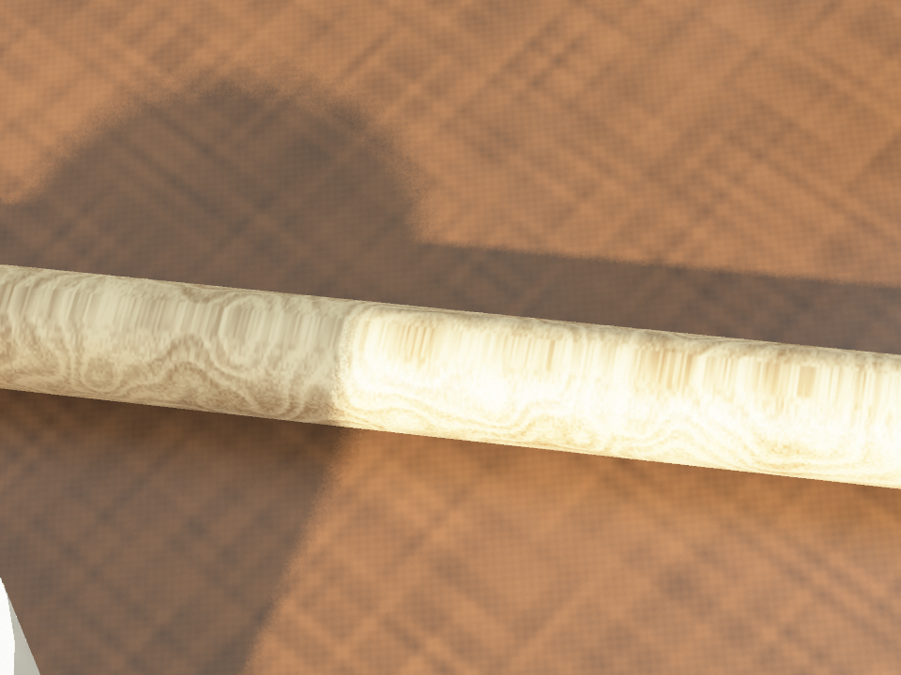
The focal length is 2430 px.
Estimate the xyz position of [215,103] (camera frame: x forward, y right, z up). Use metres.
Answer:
(0.529, -0.051, 0.051)

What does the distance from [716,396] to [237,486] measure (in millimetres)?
98

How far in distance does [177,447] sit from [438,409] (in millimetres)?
59

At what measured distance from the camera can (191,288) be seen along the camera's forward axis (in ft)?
1.57

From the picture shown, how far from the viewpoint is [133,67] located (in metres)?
0.54

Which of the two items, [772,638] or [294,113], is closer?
[772,638]

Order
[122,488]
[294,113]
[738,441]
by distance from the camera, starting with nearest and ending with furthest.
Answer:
[738,441]
[122,488]
[294,113]

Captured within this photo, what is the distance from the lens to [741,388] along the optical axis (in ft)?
1.47

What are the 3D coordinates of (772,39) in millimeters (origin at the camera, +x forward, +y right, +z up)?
(519, 69, 64)

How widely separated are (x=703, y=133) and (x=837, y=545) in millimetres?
98

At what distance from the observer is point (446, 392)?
1.512 feet

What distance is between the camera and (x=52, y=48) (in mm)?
543

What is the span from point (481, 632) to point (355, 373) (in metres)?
0.06

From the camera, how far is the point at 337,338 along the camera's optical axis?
46.6cm

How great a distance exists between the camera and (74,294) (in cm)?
47.8

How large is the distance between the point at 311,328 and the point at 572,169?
0.245 ft

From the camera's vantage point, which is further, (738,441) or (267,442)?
(267,442)

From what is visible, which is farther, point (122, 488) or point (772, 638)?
point (122, 488)

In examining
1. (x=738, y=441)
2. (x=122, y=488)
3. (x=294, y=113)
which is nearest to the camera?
(x=738, y=441)

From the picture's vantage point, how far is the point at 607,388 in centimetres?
45.4

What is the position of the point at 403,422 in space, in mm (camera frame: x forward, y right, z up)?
(467, -9, -16)

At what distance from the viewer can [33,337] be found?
47.7 cm

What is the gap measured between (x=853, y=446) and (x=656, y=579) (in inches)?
1.80
